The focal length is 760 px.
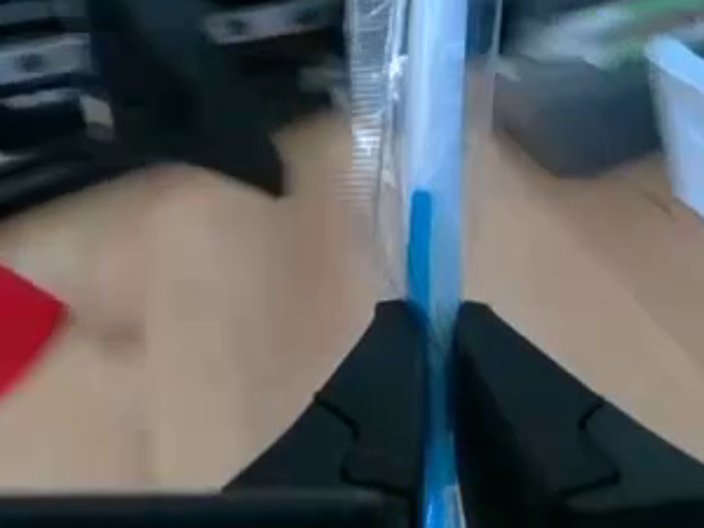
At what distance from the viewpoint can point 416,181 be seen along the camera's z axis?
0.109 metres

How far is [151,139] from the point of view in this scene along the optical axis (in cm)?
22.7

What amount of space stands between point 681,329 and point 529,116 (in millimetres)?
159

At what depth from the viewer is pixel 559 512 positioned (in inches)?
2.44

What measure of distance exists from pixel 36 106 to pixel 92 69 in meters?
0.031

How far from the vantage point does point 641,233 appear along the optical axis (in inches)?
15.20

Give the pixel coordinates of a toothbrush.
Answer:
[437, 26]

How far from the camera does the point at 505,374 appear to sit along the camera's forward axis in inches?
3.27

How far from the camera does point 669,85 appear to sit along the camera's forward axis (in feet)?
1.162

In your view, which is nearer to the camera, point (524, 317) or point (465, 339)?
point (465, 339)

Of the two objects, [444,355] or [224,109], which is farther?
[224,109]

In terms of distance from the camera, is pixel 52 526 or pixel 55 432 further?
pixel 55 432

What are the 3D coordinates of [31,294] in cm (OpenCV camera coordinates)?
(-19.2, 1.8, 46.3)

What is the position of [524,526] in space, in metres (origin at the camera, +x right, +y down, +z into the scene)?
(0.016, 0.024, 0.071)

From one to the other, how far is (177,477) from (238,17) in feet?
0.683

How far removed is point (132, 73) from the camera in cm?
21.2

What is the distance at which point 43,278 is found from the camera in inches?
19.91

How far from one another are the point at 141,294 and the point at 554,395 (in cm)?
41.1
